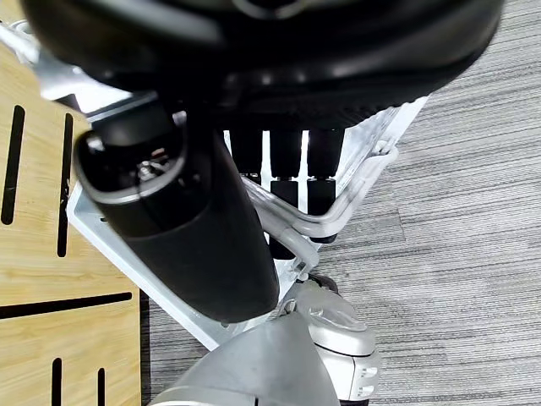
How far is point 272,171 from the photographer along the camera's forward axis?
4.71 inches

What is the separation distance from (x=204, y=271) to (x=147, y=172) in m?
0.030

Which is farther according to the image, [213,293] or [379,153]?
[379,153]

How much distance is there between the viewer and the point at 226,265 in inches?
2.78

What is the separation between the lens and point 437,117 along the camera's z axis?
61.7 centimetres

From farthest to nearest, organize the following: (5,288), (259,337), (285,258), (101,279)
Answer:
(101,279) → (5,288) → (259,337) → (285,258)

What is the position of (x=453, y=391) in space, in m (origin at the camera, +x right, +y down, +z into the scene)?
(0.375, 0.369, 0.512)

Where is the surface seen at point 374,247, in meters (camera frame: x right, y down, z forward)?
(0.243, 0.087, 0.593)

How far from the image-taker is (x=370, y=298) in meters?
0.575

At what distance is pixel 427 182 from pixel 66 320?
2.531ft

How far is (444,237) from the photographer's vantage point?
567 millimetres

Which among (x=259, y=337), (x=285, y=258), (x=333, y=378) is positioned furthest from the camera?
(x=333, y=378)

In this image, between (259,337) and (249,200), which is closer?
(249,200)

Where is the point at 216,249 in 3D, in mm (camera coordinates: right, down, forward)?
(-14, 10, 66)

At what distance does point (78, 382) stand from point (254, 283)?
543mm

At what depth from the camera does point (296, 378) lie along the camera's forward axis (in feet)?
0.409

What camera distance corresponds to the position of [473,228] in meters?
0.557

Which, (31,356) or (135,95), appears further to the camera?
(31,356)

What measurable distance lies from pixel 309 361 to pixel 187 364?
61.5cm

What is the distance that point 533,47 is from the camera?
0.595 meters

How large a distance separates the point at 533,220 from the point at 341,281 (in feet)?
1.394

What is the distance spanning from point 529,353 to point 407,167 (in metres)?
0.448

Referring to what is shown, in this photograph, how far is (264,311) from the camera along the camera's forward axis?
0.303 feet
